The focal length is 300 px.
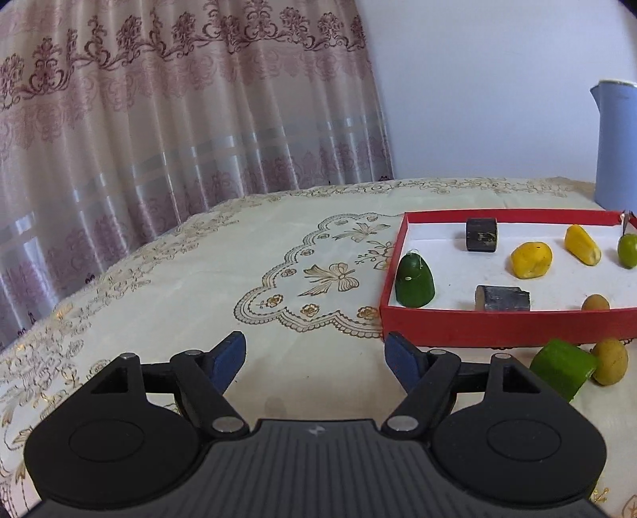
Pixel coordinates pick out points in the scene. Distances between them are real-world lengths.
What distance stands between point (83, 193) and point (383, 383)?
2.873ft

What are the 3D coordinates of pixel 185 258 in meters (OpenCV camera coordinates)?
(-0.211, -0.010, 0.449)

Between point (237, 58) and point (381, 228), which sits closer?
point (381, 228)

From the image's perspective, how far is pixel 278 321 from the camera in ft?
0.835

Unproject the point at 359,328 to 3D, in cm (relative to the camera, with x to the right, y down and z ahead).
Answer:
(3.3, 4.9, 22.4)

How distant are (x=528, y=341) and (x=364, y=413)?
0.119 m

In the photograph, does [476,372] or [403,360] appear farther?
[403,360]

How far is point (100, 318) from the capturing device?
1.036ft

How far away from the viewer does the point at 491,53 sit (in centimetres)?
78.3

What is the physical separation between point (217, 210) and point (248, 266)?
38.1cm

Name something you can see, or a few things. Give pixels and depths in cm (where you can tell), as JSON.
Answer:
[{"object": "embroidered cream tablecloth", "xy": [198, 278], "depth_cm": 36.9}, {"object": "green chunk", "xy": [563, 372]}, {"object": "tan fruit", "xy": [608, 360]}, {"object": "shallow red tray", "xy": [497, 322], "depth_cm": 15.9}, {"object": "patterned curtain", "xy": [179, 100], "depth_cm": 78.0}]

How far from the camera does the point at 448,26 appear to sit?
827 millimetres

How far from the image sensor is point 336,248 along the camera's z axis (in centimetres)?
36.8

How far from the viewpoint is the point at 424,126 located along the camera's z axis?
1.149m

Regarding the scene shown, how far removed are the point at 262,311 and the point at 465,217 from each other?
24.6cm

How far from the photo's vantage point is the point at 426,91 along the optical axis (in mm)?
1054

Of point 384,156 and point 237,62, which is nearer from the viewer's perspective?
point 237,62

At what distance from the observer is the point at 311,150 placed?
1067 millimetres
